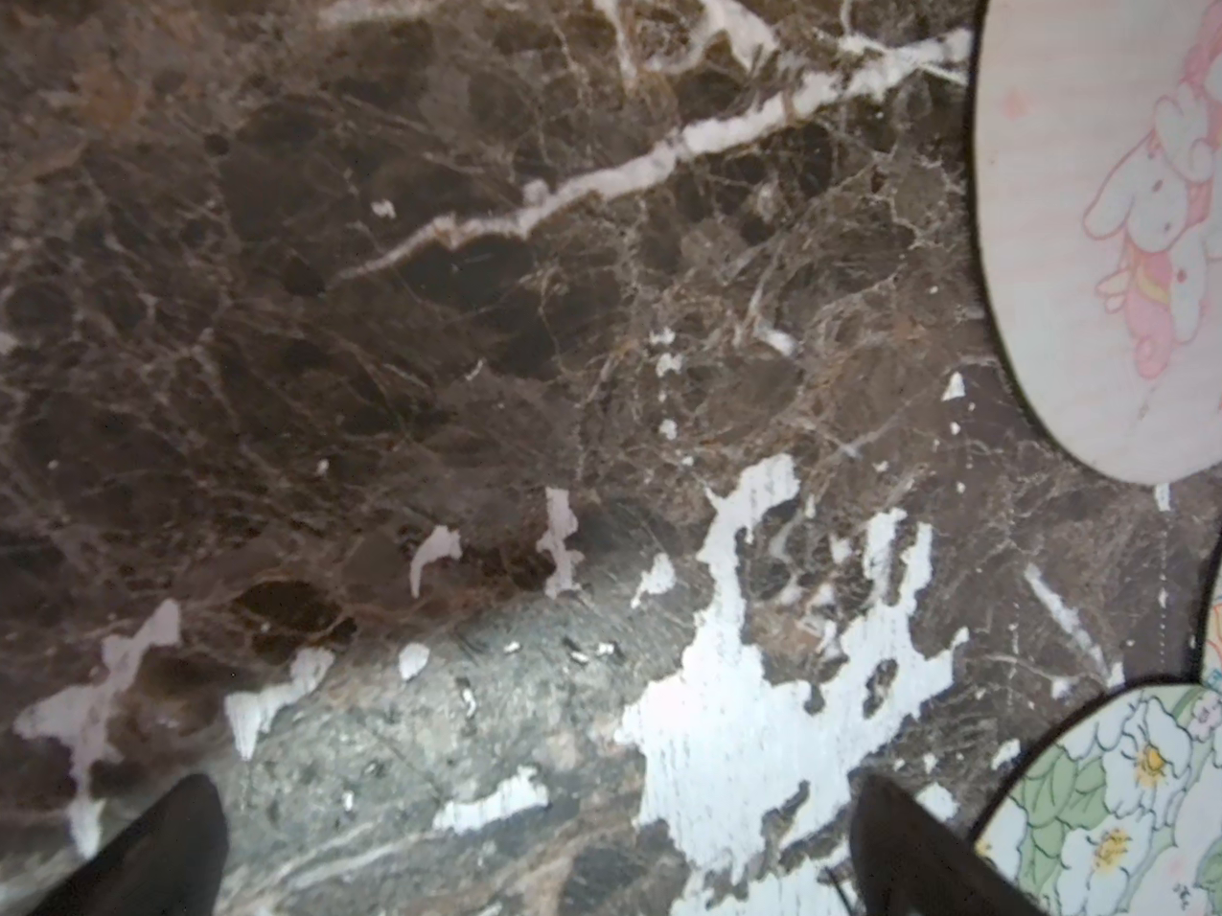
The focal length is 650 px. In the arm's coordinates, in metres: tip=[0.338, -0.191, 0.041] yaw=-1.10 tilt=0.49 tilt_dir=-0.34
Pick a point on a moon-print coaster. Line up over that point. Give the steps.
Moon-print coaster: at (1196, 3)
Where the gripper would land: (478, 702)
Offset right in the image ≈ 0.188 m
Offset up in the image ≈ 0.144 m
Image right, in the arm's axes = (cos(yaw), sin(yaw)) = (cos(-1.10), sin(-1.10)) = (0.454, -0.891)
Image up, in the arm's axes = (-sin(yaw), cos(yaw)) = (0.891, 0.454)
Move = offset right × image right + offset up × image up = 0.188 × (0.454, -0.891) + 0.144 × (0.891, 0.454) = (0.214, -0.102) m
Target = tip + move = (0.338, -0.191) + (0.214, -0.102) = (0.552, -0.293) m
Length of the move = √(0.214² + (-0.102)²) = 0.237 m
Lined up before the move (within 0.02 m)? 0.237 ≥ 0.02, so no
